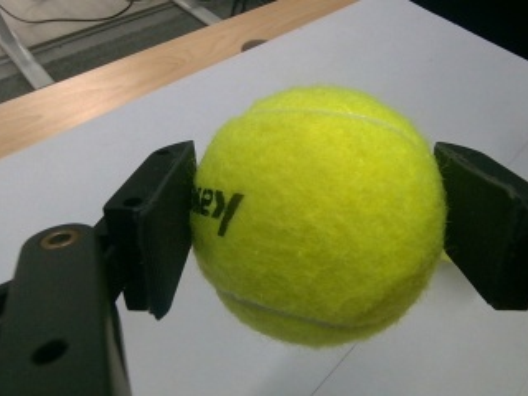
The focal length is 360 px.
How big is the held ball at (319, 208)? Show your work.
Real size: about 7.0 cm
Edges: (306, 344), (331, 86)
Size in pixels = sqrt((331 - 306)^2 + (344 - 86)^2) = 259 px
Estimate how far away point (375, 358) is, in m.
0.228
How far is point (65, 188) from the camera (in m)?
0.285
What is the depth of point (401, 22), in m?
0.505
